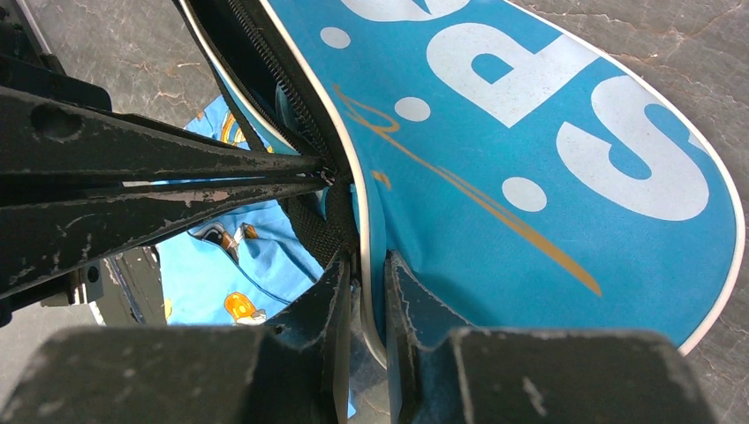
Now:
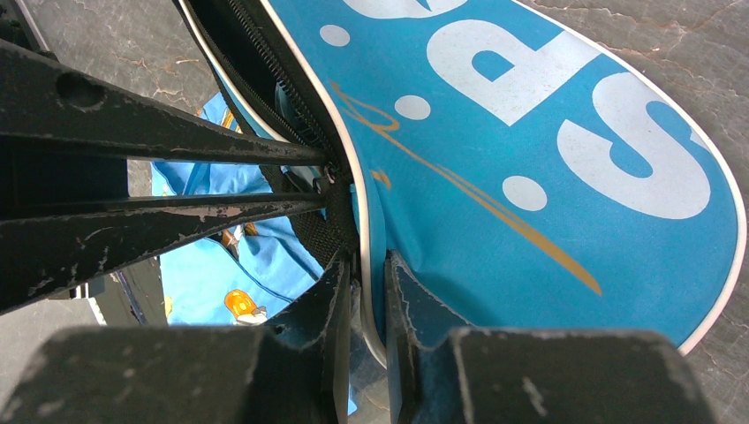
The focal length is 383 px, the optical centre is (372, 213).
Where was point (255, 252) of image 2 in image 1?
[255, 255]
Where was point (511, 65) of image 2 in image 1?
[510, 68]
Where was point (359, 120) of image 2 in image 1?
[359, 121]
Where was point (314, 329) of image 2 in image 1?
on the gripper
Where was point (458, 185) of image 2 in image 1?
[457, 190]
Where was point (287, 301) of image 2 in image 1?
[286, 303]
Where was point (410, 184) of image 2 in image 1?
[408, 189]
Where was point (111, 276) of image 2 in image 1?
[111, 278]
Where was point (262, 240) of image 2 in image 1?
[262, 243]
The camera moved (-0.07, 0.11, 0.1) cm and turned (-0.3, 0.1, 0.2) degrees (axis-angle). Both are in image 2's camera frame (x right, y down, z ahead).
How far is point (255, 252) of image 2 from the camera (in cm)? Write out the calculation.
Same point in image 1: (255, 255)
Lens distortion: small
Without the rotation = (255, 255) rotated by (0.3, -0.1, -0.2) degrees = (254, 253)
Disparity in x = 254 - 255 = -1 px, too small to triangulate
Estimated depth ≈ 31.9 cm
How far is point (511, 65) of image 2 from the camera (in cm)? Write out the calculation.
Same point in image 1: (510, 68)
Lens distortion: small
Without the rotation = (510, 68) rotated by (0.3, -0.1, -0.2) degrees = (509, 65)
Disparity in x = 509 - 511 = -2 px, too small to triangulate
Estimated depth ≈ 22.2 cm
